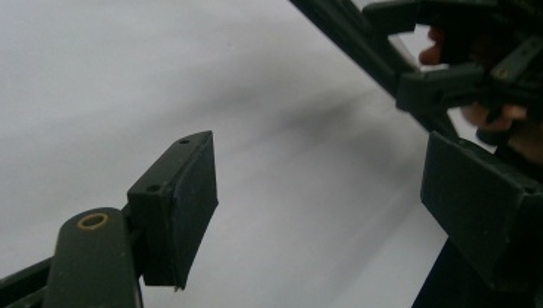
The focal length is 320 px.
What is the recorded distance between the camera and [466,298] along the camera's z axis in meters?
0.280

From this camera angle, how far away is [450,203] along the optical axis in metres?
0.087

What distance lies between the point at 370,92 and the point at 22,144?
0.286 meters

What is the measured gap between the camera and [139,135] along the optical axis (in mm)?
191

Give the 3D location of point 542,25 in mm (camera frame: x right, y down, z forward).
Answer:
(152, -72, 171)

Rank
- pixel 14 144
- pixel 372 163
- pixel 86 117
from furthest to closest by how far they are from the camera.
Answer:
1. pixel 372 163
2. pixel 86 117
3. pixel 14 144

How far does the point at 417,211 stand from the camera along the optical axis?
0.970ft

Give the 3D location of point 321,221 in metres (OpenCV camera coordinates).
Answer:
(0.037, 0.049, 0.234)

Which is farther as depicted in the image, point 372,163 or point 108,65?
point 372,163

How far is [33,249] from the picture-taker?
0.483 ft

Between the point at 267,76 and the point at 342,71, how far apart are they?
9.5cm

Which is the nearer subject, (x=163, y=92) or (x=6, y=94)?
(x=6, y=94)

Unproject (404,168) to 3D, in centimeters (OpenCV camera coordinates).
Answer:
(13.1, 1.4, 31.0)

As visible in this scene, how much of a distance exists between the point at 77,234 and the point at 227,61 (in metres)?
0.201

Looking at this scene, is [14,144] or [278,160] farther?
[278,160]

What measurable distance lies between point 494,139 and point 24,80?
1.037 ft

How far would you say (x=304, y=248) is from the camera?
0.714ft

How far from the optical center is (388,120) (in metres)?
0.326

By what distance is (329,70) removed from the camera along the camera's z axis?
0.308 m

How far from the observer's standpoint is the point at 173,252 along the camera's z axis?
6.8 cm

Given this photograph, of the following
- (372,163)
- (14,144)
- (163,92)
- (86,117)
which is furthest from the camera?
(372,163)

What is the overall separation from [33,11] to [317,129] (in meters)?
0.201
